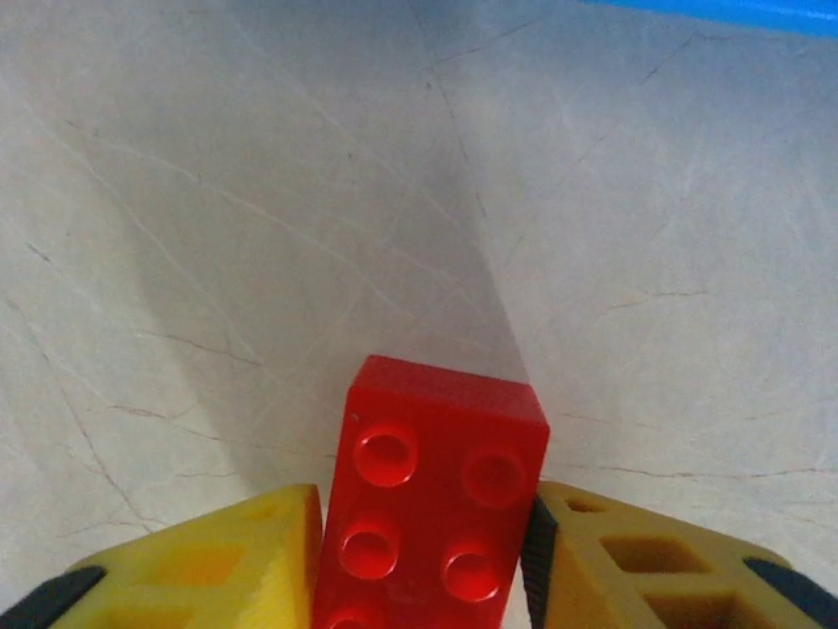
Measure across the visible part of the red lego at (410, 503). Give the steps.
Real size ≈ 3.1 cm
Edge pixels: (331, 489), (528, 525)
Apparent size = √((528 - 331)² + (525 - 489)²) = 200 px
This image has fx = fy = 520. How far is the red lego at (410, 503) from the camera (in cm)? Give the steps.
Distance from the camera = focal length × real size / apparent size = 520 × 3.1 / 200 = 8.1 cm
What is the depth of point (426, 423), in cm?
7.8
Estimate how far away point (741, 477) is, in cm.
9.6
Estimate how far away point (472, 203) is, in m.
0.090
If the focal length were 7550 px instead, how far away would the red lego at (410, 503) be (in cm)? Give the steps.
Distance from the camera = focal length × real size / apparent size = 7550 × 3.1 / 200 = 117.0 cm
